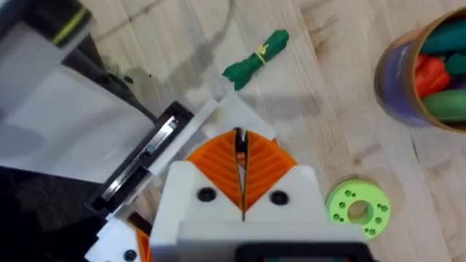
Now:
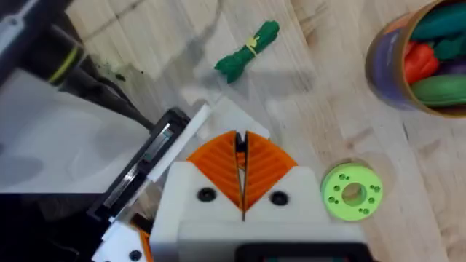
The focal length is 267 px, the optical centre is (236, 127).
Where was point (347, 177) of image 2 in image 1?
[353, 194]
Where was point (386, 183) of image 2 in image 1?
[394, 202]
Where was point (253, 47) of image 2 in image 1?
[262, 55]
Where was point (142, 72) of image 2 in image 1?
[150, 75]
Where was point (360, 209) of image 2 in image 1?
[366, 229]
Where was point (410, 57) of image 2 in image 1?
[420, 71]
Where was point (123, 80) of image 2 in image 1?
[131, 82]
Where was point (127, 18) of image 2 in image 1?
[139, 21]
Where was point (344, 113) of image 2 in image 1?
[352, 126]
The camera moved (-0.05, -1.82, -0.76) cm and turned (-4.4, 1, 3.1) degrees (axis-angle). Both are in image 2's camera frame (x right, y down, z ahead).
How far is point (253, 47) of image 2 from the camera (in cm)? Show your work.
In image 1: (262, 55)
Lens distortion: small
With the camera's turn undone = (262, 55) rotated by (4.4, -1, -3.1) degrees = (253, 31)
Shift in y = 31 - 47 = -16 px
Pixels from centre = 31 - 127 = -96 px
Depth = (focal length · move down - pixels from centre · move ahead) / shift = (267 · (-1.82) - (-96) · (-0.76)) / (-16) = (-485.94 - 72.96) / (-16) = -558.9 / (-16) = 34.9 cm
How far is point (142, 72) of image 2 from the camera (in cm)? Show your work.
In image 1: (150, 75)
Lens distortion: small
With the camera's turn undone = (150, 75) rotated by (4.4, -1, -3.1) degrees = (140, 58)
Shift in y = 58 - 72 = -14 px
Pixels from centre = 58 - 127 = -69 px
Depth = (focal length · move down - pixels from centre · move ahead) / shift = (267 · (-1.82) - (-69) · (-0.76)) / (-14) = (-485.94 - 52.44) / (-14) = -538.38 / (-14) = 38.5 cm
